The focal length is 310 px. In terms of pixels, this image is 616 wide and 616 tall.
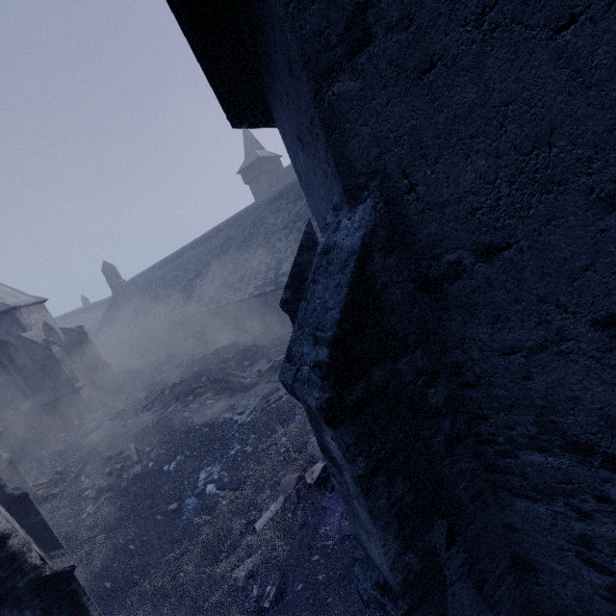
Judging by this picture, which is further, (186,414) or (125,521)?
(186,414)

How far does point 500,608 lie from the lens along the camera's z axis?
106 inches

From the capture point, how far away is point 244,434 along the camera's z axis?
9406 millimetres

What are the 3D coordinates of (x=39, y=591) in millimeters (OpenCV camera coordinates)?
(-3318, 3509, 3812)

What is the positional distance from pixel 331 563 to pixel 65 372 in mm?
18342

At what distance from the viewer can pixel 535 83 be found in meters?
1.47

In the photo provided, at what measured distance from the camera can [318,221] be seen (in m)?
4.94

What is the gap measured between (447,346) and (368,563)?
1952mm

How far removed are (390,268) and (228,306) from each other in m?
21.0

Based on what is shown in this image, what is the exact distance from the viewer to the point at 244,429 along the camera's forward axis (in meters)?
9.56

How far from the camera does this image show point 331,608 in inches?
167

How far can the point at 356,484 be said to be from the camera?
6.64 feet

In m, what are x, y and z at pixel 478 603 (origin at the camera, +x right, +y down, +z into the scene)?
(1.43, 2.47, 2.57)

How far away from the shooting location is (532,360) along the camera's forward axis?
1993 millimetres

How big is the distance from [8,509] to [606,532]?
33.0ft

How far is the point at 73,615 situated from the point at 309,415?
4671 millimetres

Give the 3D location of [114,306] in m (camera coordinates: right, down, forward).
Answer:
(-27.14, -0.20, 43.09)

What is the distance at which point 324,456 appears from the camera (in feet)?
8.25

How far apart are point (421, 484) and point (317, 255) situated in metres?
1.89

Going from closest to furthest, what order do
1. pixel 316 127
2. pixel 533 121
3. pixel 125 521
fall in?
1. pixel 533 121
2. pixel 316 127
3. pixel 125 521

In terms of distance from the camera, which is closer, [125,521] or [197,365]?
[125,521]

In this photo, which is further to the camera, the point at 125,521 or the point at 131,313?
the point at 131,313

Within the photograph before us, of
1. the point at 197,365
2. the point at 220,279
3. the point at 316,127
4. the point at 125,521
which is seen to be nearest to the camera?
the point at 316,127
